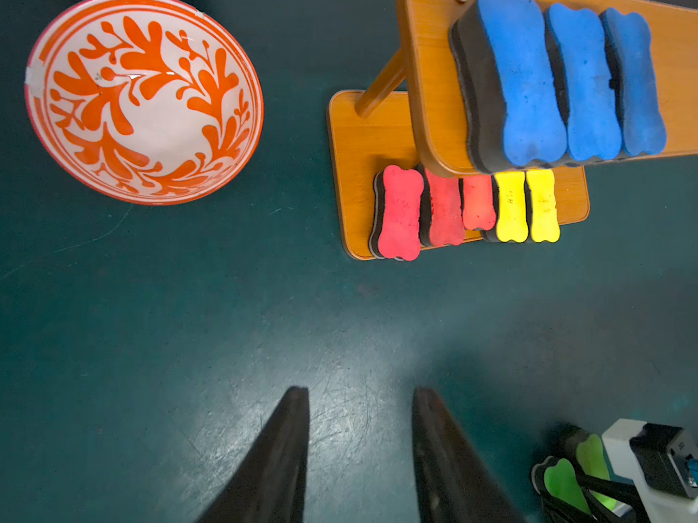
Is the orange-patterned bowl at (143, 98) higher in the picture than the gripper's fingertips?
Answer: Yes.
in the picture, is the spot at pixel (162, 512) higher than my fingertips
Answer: No.
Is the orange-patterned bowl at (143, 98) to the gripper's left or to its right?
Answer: Left, judging by the image.
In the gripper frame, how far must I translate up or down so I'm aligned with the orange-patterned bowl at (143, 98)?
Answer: It's 6.0 cm up in the gripper's frame.
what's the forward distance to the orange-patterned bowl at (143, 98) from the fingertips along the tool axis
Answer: 16.5 cm ahead.
